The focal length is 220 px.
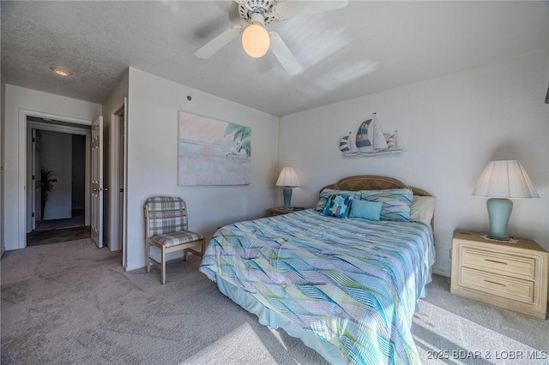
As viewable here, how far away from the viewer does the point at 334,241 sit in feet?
5.97

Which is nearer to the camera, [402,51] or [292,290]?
[292,290]

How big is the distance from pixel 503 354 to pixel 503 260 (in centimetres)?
93

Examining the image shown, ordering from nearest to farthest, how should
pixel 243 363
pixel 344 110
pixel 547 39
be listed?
pixel 243 363 < pixel 547 39 < pixel 344 110

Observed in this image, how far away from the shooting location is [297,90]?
10.9ft

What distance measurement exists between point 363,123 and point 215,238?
9.31 feet

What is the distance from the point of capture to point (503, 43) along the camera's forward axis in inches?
84.8

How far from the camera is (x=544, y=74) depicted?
226 centimetres

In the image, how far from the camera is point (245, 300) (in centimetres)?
193

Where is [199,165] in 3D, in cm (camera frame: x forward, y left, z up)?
(345, 119, 26)

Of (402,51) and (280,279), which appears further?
(402,51)

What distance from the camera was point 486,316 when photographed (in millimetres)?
1920

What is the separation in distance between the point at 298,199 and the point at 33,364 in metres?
3.74

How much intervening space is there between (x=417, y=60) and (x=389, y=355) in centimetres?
283

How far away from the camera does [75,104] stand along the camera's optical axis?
3859 mm

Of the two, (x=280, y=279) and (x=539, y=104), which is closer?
(x=280, y=279)

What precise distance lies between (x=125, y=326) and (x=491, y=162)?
372 centimetres

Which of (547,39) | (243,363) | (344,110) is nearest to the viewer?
(243,363)

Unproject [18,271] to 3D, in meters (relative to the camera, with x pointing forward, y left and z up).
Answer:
(2.67, 3.13, -1.09)

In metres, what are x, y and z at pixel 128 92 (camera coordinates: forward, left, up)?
(2.74, 1.83, 1.12)

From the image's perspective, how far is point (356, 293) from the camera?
1173 millimetres

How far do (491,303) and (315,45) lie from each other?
3072mm

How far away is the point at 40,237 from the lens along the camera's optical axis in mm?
4113
